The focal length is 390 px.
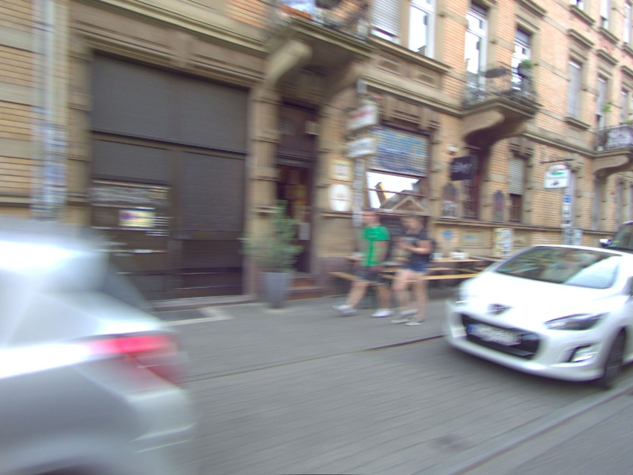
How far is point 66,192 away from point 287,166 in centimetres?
463

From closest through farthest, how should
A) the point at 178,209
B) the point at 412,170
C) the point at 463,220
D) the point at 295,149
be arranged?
the point at 178,209, the point at 295,149, the point at 412,170, the point at 463,220

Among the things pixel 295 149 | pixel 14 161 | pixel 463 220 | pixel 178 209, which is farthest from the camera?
pixel 463 220

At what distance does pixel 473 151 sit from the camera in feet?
36.0

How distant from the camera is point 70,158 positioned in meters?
5.51

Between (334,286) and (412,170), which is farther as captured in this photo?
(412,170)

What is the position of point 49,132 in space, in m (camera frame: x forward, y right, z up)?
(5.23, -3.55, 1.34)

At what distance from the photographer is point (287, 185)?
8.88 metres

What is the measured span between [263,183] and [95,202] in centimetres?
267

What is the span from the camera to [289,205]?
8799mm

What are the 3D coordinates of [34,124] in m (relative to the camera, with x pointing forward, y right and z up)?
(5.23, -3.74, 1.44)

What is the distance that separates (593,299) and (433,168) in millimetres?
6097

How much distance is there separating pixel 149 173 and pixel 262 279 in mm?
2416

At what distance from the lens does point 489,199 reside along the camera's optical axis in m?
11.0

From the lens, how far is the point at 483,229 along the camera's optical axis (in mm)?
10965

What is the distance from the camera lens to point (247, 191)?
7.12 metres

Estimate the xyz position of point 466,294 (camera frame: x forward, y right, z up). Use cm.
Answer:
(465, 180, -66)

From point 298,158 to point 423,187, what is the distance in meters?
3.63

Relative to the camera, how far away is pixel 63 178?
5.40 meters

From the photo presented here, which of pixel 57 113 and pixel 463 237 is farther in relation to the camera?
pixel 463 237

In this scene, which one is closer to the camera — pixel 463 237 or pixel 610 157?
pixel 463 237

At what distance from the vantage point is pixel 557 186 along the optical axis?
13.3 m

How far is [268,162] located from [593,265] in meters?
5.66
